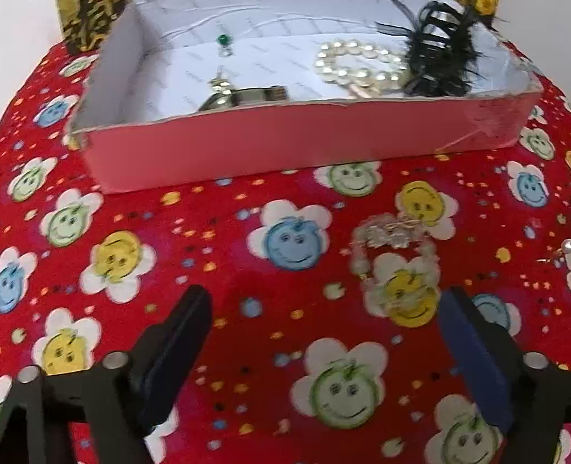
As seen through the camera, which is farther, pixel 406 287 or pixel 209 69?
pixel 209 69

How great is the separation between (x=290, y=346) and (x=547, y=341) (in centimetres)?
13.0

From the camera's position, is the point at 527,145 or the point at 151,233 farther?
the point at 527,145

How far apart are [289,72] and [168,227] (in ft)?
0.48

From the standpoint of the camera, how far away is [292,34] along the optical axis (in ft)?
0.88

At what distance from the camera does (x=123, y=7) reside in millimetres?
251

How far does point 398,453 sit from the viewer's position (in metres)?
0.11

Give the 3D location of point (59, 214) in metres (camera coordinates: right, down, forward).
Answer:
(-0.134, -0.007, 0.167)

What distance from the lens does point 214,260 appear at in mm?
157

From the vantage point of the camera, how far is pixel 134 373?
0.231 ft

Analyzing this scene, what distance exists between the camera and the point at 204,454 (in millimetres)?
111

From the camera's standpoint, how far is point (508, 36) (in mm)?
366

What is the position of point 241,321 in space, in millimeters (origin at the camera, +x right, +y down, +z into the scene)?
(-20, 39, 143)

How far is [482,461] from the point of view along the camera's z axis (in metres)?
0.10

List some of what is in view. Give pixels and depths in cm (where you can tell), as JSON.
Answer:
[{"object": "pearl string", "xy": [359, 66]}, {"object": "black feathered hair clip", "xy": [437, 56], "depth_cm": 19.1}, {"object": "clear bead bracelet", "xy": [393, 255]}, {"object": "pink box", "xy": [280, 135], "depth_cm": 15.5}, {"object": "green bead pin", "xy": [223, 41], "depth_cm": 25.5}, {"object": "red smiley cloth", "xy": [226, 265], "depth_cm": 15.6}]

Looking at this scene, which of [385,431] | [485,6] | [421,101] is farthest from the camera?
[485,6]

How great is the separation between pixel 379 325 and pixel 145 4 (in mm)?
286

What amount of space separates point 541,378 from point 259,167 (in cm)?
15.6
